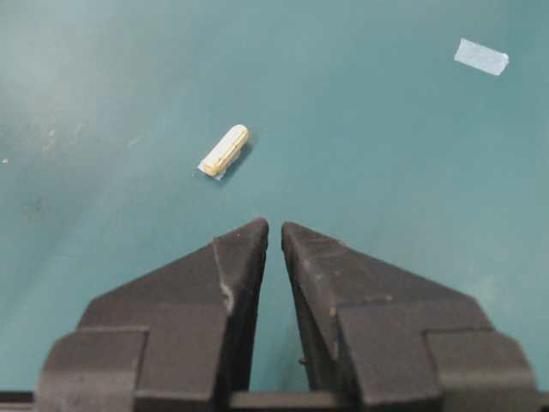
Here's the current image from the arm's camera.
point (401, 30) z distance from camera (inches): 12
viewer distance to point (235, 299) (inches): 4
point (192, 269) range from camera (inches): 4
